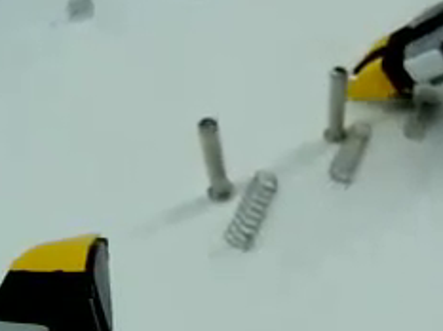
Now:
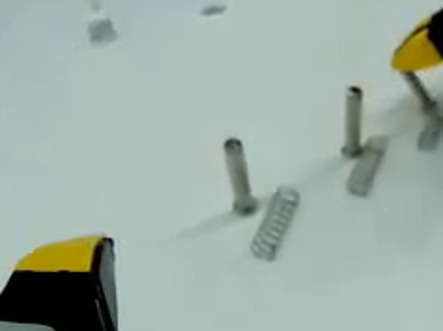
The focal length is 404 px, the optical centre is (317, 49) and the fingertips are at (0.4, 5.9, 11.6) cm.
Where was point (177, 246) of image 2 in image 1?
[153, 233]
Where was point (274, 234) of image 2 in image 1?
[250, 222]
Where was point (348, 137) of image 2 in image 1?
[331, 121]
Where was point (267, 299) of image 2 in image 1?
[249, 289]
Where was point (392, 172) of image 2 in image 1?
[376, 159]
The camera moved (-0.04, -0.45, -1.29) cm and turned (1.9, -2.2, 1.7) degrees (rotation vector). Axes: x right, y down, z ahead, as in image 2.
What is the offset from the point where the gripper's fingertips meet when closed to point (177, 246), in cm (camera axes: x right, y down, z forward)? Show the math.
Same point in image 1: (153, 233)
Lens distortion: too large to triangulate
Estimated depth ≈ 22.6 cm
Right of the camera ≈ -8.9 cm
Down from the camera ≈ 12.6 cm
From the fingertips = (right, down, depth) - fingertips = (-8.9, 12.6, 22.6) - (0.4, 5.9, 11.6) = (-9.3, 6.7, 11.0) cm
Between the fingers? no
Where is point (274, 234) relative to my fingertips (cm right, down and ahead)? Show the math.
Same point in image 1: (250, 222)
Lens distortion: too large to triangulate
Estimated depth ≈ 23.6 cm
Right of the camera ≈ -2.7 cm
Down from the camera ≈ 11.7 cm
From the fingertips = (right, down, depth) - fingertips = (-2.7, 11.7, 23.6) - (0.4, 5.9, 11.6) = (-3.1, 5.8, 12.0) cm
Between the fingers? no
